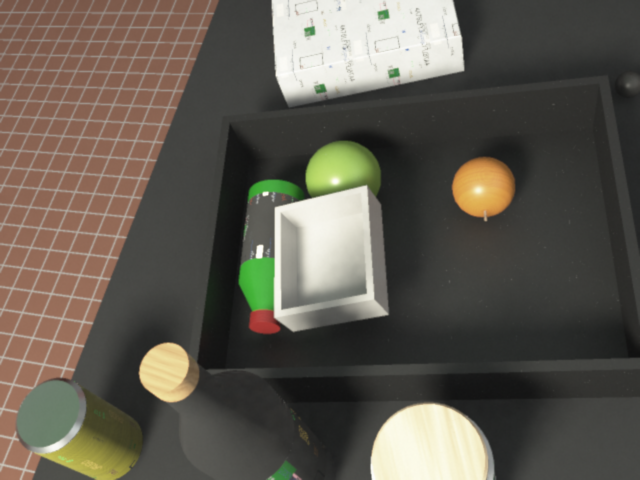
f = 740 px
### How far does the bottle at (263, 250) lie from the point of view of this shot (mm)?
About 734 millimeters.

### Between point (409, 201) and the bottle at (263, 250), how far is it (mm)?
About 171 millimeters.

### point (204, 158) or the can at (78, 430) nearer to camera
The can at (78, 430).

### From where the camera sits, does point (189, 15) lie nearer than the tray at (330, 260)?
No.

### What's the depth of point (606, 187) in this frame (mm)?
About 723 millimeters.

### Q: distance between point (189, 15) and the can at (78, 430) (mm)?
About 1774 millimeters.

